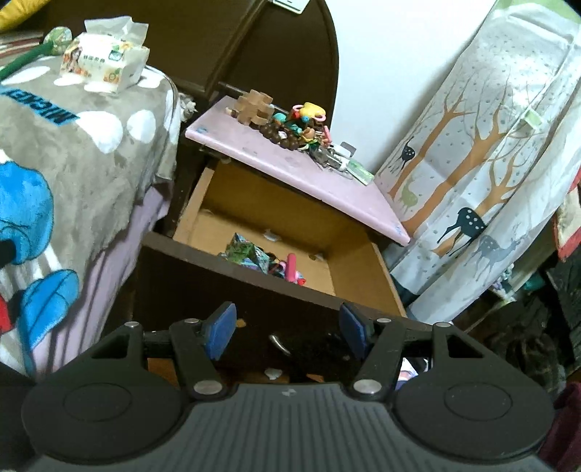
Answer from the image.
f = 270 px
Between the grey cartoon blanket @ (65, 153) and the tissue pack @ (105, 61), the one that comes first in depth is the grey cartoon blanket.
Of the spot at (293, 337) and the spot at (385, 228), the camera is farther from the spot at (385, 228).
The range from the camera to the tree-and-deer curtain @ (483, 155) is 0.429 meters.
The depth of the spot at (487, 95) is 0.408 meters.
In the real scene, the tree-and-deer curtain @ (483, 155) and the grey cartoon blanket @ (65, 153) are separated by 0.671 meters, point to point.
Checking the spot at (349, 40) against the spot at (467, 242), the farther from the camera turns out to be the spot at (349, 40).
